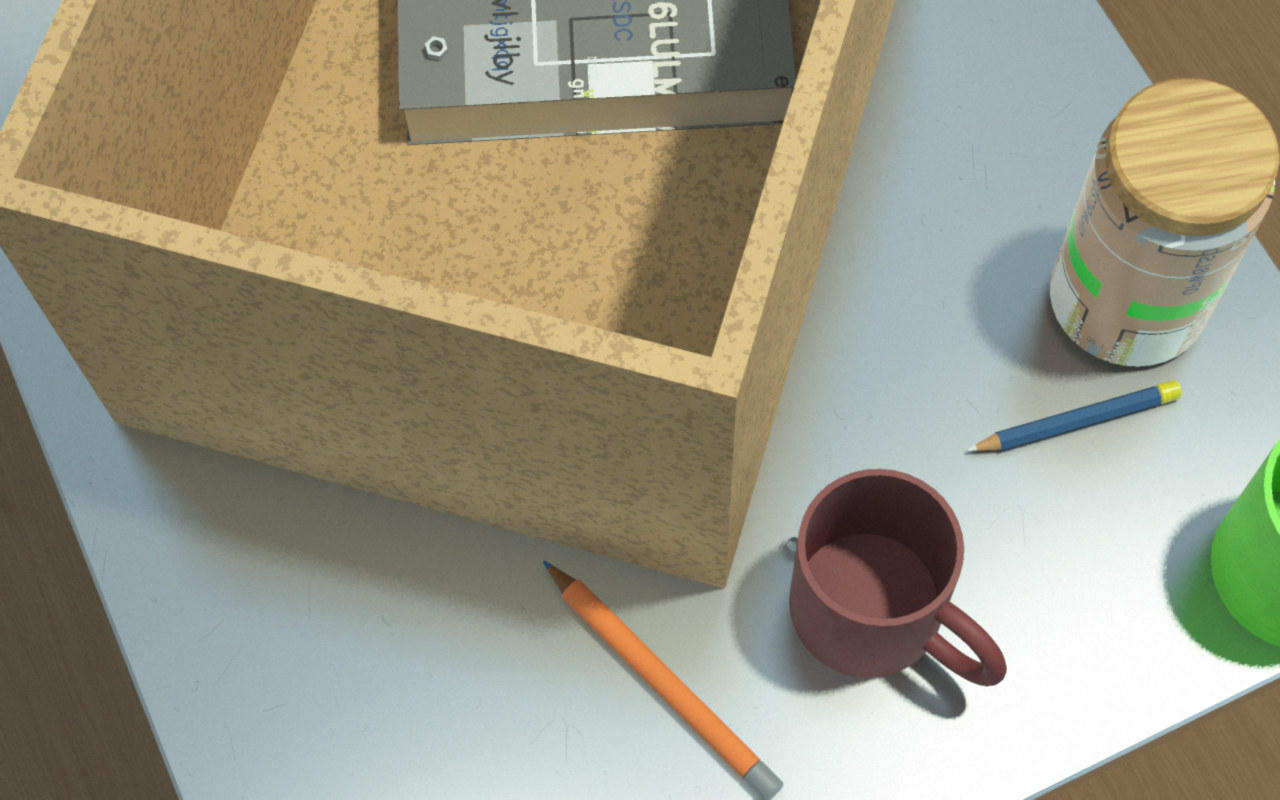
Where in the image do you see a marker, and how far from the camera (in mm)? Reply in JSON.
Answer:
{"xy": [667, 684], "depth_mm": 920}

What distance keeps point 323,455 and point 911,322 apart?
287 mm

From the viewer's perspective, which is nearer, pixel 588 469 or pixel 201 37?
pixel 588 469

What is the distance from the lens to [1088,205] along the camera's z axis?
90.5 centimetres

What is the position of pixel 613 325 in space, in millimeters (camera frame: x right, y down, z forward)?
(-13, -36, 999)

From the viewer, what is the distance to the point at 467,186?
103.0cm

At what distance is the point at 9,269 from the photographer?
1.02 m

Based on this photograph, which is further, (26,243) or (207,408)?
(207,408)

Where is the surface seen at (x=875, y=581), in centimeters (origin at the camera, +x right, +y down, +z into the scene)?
(10.7, 8.2, 94.4)

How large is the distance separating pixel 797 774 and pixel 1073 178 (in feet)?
1.08

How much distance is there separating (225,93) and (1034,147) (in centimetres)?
39.6

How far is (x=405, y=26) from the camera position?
1.03 m

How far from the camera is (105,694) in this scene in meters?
1.60

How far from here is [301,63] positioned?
3.479 feet

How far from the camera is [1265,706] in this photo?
5.195 ft

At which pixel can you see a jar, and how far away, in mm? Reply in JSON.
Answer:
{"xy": [1163, 220], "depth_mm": 862}

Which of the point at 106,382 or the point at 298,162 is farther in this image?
the point at 298,162

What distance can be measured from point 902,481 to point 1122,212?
0.480ft

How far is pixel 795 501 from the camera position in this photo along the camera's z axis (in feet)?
3.17
